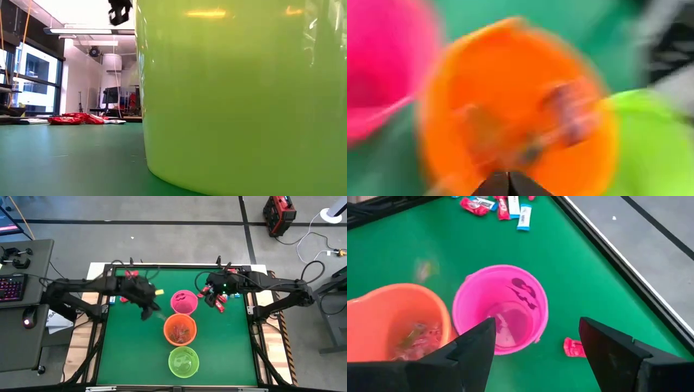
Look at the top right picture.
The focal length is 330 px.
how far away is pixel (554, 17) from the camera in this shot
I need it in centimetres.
54.9 centimetres

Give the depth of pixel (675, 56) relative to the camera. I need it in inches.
30.8 inches

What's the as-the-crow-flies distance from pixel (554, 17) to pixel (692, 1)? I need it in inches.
12.2 inches

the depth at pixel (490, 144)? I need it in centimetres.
36.0 centimetres

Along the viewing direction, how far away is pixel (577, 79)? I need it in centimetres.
32.0 centimetres

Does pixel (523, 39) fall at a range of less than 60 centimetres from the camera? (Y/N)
Y

